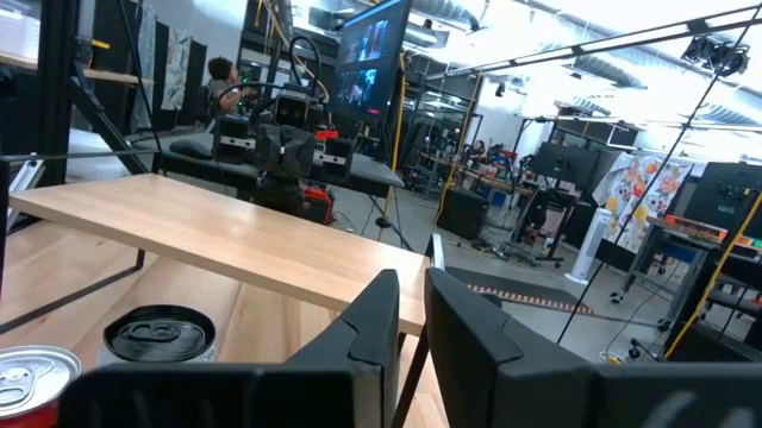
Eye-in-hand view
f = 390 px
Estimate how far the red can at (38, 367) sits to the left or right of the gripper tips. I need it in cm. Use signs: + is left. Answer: 19
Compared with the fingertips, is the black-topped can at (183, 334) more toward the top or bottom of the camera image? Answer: bottom
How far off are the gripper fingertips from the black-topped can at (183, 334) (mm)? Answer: 160
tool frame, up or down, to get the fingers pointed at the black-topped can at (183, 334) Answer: down
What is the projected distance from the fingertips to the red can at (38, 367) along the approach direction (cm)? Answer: 6
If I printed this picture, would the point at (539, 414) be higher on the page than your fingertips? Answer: no
